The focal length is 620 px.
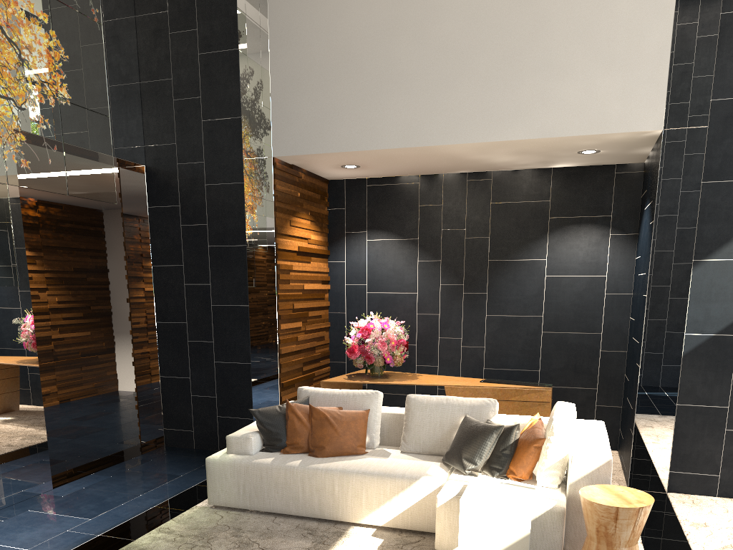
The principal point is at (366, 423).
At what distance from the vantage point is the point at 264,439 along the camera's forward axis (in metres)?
4.70

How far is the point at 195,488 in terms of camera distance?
521 cm

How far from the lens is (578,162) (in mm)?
5776

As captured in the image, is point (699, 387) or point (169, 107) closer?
point (699, 387)

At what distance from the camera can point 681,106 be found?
4.51 m

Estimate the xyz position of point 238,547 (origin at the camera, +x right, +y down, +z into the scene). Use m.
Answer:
(-0.83, 0.80, 4.00)

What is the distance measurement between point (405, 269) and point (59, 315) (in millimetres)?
5253

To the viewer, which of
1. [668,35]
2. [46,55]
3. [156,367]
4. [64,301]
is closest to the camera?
[46,55]

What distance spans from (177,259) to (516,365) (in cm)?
362

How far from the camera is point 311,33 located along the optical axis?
17.2 feet

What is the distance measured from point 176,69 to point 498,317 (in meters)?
3.88

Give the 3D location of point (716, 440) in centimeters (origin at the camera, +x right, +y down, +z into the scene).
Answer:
(278, 13, 489)

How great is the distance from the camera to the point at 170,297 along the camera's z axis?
6.19 metres

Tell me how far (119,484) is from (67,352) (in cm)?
460

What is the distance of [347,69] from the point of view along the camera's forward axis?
17.1 ft

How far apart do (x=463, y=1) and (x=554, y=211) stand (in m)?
2.08

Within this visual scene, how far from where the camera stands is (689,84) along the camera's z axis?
14.7ft

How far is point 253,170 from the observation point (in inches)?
222

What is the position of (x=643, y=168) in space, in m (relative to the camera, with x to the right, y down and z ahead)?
(2.60, -2.39, 5.79)

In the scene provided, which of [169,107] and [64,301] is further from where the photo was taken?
[64,301]

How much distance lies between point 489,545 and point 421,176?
4.37 m

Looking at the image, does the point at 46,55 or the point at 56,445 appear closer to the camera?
the point at 46,55

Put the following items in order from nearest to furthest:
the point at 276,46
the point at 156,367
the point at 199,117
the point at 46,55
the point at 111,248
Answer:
1. the point at 46,55
2. the point at 276,46
3. the point at 199,117
4. the point at 156,367
5. the point at 111,248
